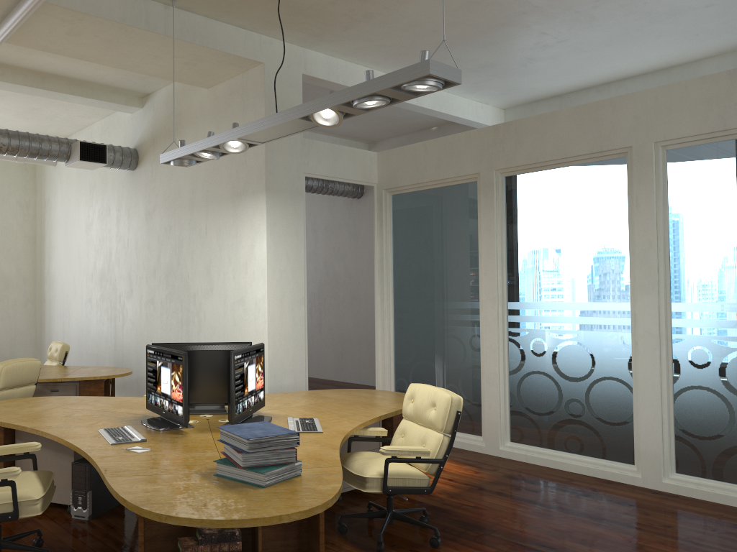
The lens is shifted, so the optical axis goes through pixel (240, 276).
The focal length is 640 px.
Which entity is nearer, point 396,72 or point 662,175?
point 396,72

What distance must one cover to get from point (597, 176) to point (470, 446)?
300 centimetres

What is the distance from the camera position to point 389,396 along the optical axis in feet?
19.0

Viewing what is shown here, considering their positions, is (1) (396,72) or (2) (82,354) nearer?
(1) (396,72)

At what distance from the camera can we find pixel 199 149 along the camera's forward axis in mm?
5338

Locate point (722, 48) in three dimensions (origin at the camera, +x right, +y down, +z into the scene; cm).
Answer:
(549, -259, 727)

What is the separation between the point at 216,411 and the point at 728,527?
147 inches

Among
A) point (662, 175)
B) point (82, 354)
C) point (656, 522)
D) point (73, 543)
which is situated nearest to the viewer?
point (73, 543)

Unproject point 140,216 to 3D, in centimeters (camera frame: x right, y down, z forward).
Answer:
(-140, -83, 891)

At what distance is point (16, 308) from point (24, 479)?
333 inches

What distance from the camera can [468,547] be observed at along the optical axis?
13.8 ft

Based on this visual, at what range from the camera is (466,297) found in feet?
22.7

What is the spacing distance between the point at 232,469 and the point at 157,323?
5.38m

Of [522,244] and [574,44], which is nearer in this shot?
[522,244]

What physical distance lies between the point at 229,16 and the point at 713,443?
18.6 feet

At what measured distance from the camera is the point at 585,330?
593cm

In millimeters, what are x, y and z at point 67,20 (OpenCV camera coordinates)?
(-1550, -2283, 5695)

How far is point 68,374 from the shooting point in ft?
24.9

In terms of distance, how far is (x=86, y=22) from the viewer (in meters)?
5.74

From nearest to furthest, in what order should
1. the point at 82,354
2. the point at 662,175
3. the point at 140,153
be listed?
the point at 662,175, the point at 140,153, the point at 82,354

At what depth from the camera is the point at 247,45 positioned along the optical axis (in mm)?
6649

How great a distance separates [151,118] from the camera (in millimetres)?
8704

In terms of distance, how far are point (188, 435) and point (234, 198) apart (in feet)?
11.6
